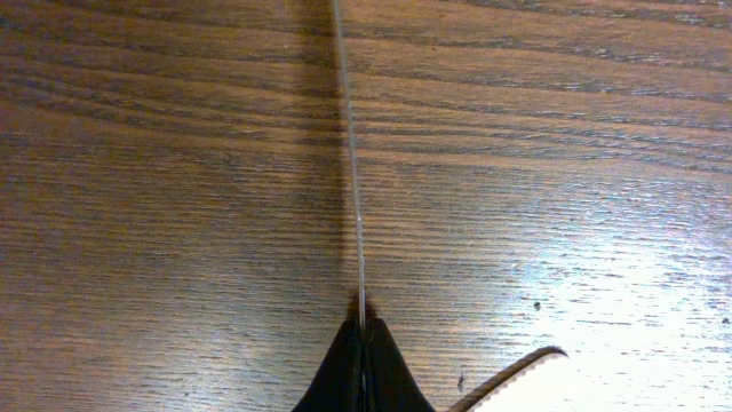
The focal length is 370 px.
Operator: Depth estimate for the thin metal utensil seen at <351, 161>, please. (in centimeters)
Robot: 8.5 centimeters
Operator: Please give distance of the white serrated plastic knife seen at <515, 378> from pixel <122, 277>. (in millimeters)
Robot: 110 millimeters
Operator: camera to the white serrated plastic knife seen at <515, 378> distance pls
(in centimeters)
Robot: 10.6 centimeters
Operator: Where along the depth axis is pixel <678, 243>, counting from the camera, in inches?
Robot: 3.7 inches
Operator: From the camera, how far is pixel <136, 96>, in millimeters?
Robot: 80 millimeters
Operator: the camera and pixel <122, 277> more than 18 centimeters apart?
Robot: nope
